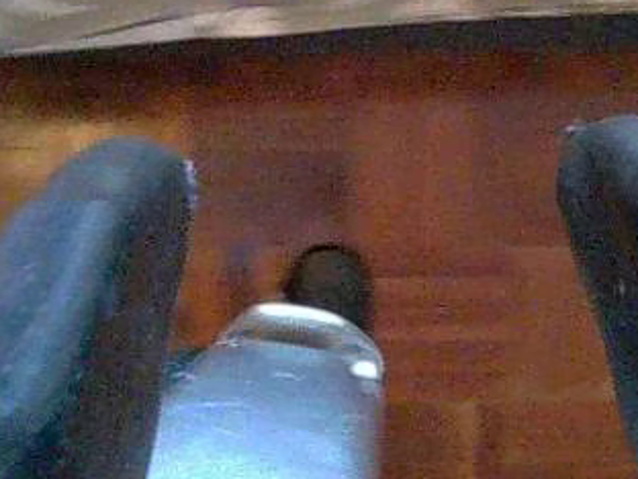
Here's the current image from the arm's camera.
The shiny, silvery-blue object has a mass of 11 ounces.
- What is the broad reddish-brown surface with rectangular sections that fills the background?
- A wooden floor
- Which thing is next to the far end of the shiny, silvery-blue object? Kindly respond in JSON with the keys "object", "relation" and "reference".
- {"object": "dark rounded item", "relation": "next to", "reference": "shiny silvery-blue object"}
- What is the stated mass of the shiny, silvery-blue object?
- The stated mass of the object is 11 ounces.
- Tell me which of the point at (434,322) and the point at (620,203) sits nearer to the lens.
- The point at (620,203) is nearer.
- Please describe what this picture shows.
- The picture shows a blurry view of a shiny silvery-blue object with a dark rounded item at its end, set between two dark gripper fingers above a reddish-brown wooden floor.
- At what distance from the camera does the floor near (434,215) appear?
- Roughly 0.653 meters.
